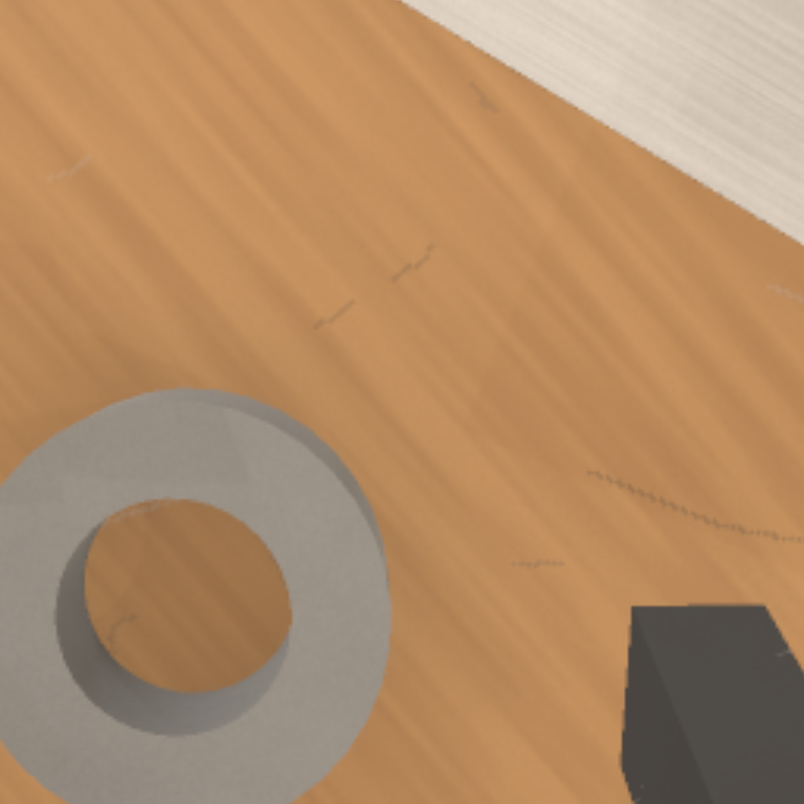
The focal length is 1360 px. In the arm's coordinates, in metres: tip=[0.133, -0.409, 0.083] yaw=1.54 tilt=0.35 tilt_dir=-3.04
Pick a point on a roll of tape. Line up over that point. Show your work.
Roll of tape: at (139, 723)
Going straight down, the gripper lands at: (220, 550)
Error right in the image ≈ -0.009 m
Error up in the image ≈ -0.020 m
Image right, in the arm's axes = (cos(yaw), sin(yaw)) = (cos(1.54), sin(1.54)) = (0.031, 1.000)
Image up, in the arm's axes = (-sin(yaw), cos(yaw)) = (-1.000, 0.031)
Move = error right * image right + error up * image up = -0.009 * (0.031, 1.000) + (-0.020) * (-1.000, 0.031) = (0.020, -0.010) m
Goal = tip + move = (0.133, -0.409) + (0.020, -0.010) = (0.153, -0.419) m
Length of the move = sqrt(0.020^2 + (-0.010)^2) = 0.022 m
Lined up before moving (within 0.02 m)? 0.022 >= 0.02, so no
